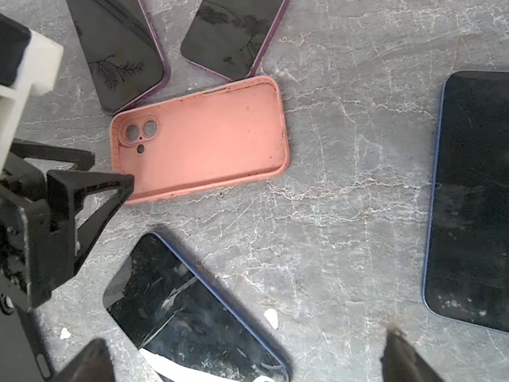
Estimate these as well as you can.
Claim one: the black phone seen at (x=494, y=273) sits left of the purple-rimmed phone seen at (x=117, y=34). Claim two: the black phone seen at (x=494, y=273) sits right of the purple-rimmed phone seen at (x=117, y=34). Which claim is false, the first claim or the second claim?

the first claim

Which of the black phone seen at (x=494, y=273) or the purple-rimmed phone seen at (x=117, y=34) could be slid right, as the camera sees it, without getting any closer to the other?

the black phone

